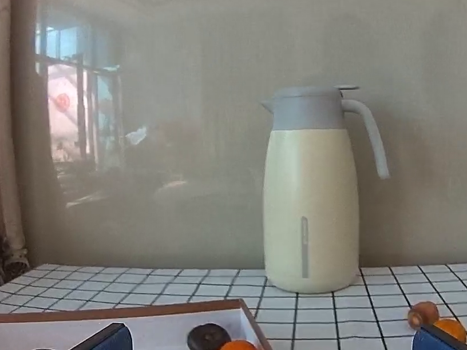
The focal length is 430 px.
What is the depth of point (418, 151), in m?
0.66
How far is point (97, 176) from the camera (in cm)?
71.7
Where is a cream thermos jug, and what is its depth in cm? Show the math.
Pixel: (310, 174)
Opposite edges: (325, 87), (326, 291)
Apparent size = √((326 − 325)² + (291 − 87)²) = 204 px
Actual size ≈ 26.7 cm
Depth = focal length × actual size / apparent size = 430 × 26.7 / 204 = 56.3 cm
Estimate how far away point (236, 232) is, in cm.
70.9
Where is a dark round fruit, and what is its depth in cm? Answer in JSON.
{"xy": [205, 339], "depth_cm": 39.3}
